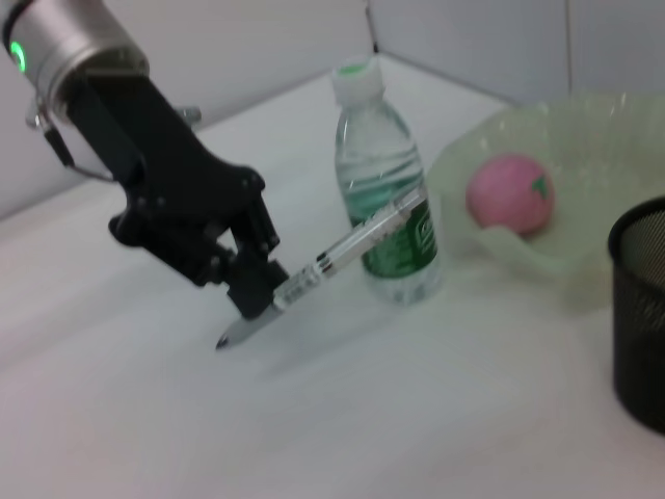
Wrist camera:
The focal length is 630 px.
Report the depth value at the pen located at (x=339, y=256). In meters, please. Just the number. 0.387
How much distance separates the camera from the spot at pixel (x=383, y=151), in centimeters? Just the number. 41.5
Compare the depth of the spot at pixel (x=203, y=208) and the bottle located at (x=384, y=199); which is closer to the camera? spot at pixel (x=203, y=208)
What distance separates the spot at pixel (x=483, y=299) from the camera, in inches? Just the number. 18.3
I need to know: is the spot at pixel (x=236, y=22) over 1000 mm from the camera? no
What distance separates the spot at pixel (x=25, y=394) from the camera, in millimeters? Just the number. 514
